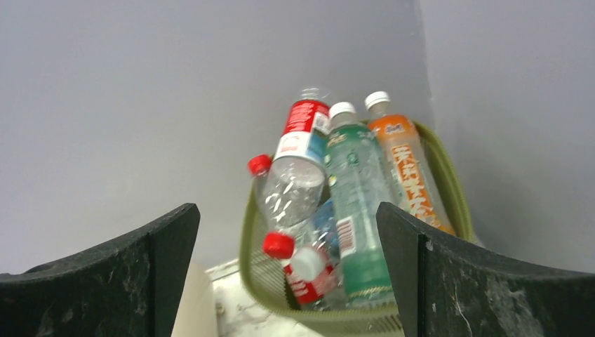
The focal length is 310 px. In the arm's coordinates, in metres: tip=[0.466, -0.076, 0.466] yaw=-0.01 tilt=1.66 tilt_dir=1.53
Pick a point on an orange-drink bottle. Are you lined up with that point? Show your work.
Orange-drink bottle: at (391, 126)
Spot straight below the gripper: (359, 313)
Gap right in the image ≈ 0.071 m
Gap up in the image ≈ 0.185 m
Image right, in the arm's axes = (cos(yaw), sin(yaw)) = (cos(-0.01), sin(-0.01)) = (1.000, -0.010)
Image up, in the arm's axes = (-sin(yaw), cos(yaw)) = (0.010, 1.000)
Move = gap right · image right + gap up · image up = 0.071 · (1.000, -0.010) + 0.185 · (0.010, 1.000) = (0.073, 0.184) m
New position = tip + move = (0.466, -0.076) + (0.073, 0.184) = (0.539, 0.108) m
Distance to move = √(0.073² + 0.184²) = 0.198 m
Lined up (within 0.02 m)? 0.198 ≥ 0.02, so no
